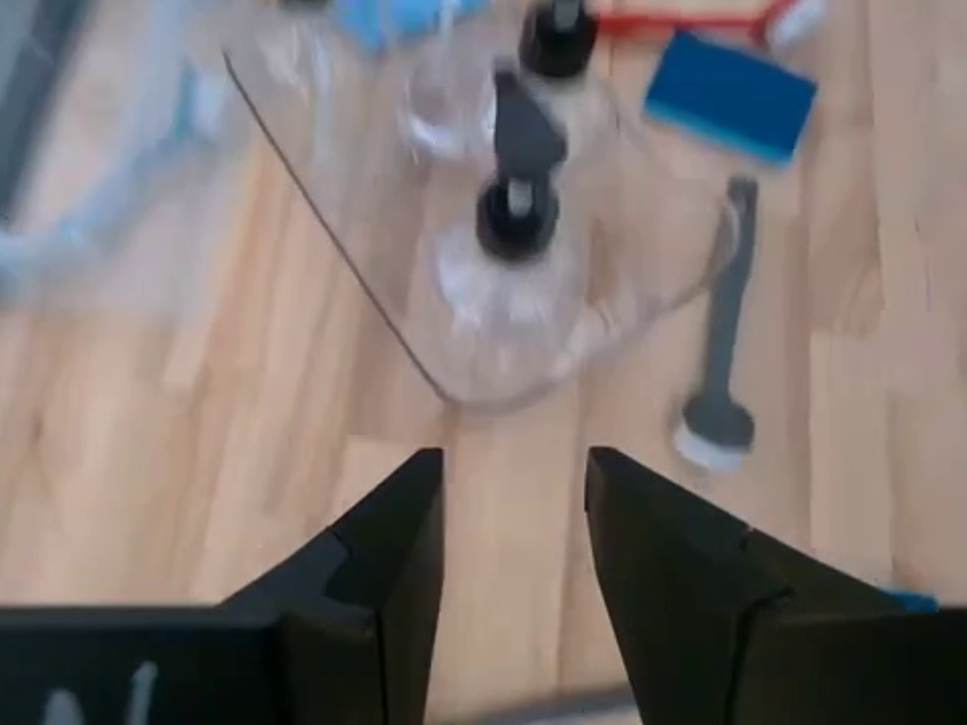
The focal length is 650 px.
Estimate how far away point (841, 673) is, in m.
0.05
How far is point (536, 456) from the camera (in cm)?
38.3
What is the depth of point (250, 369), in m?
0.40
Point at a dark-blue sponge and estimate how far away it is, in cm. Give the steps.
Location: (722, 91)
Edges: (659, 68), (805, 126)
Span in pixels = √((805 - 659)² + (126 - 68)²) = 157 px
Physical span ≈ 10.5 cm
Distance = focal length × physical span / span in pixels = 650 × 10.5 / 157 = 43.5 cm
